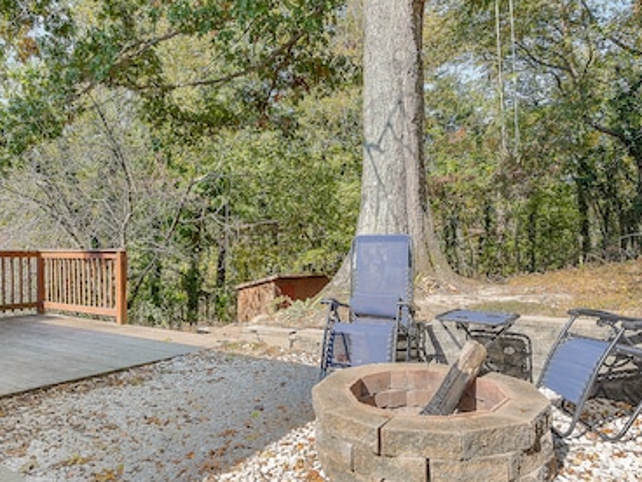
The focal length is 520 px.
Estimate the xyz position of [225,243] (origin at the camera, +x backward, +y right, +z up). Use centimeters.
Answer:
(-1169, -220, -7)

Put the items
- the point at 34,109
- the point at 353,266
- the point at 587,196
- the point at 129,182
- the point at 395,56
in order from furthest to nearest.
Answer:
the point at 587,196 > the point at 129,182 > the point at 34,109 > the point at 395,56 > the point at 353,266

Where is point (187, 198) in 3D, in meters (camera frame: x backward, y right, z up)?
(-10.64, -2.81, 0.89)

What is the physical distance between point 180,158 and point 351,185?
369cm

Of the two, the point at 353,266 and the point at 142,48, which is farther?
the point at 142,48

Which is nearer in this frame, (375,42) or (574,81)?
(375,42)

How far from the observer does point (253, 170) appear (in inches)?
421

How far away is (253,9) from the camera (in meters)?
5.69

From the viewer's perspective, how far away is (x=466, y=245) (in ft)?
44.4

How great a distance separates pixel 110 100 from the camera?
897 cm

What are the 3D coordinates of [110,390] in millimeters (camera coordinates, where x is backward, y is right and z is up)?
(-3644, -1534, -1086)

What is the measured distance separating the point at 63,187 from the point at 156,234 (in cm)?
201

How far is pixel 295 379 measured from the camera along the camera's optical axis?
380 centimetres

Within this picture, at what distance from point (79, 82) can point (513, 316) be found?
5.99 meters

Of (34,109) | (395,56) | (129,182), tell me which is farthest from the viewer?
(129,182)

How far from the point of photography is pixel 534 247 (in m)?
13.3

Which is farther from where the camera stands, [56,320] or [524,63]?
[524,63]

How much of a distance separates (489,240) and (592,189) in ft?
8.35

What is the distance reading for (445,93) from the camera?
11870 millimetres

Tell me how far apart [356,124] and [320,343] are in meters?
8.16

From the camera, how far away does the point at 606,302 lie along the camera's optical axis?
4332 millimetres

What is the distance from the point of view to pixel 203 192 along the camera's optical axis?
10.8 metres

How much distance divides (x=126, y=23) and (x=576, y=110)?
7.84 metres
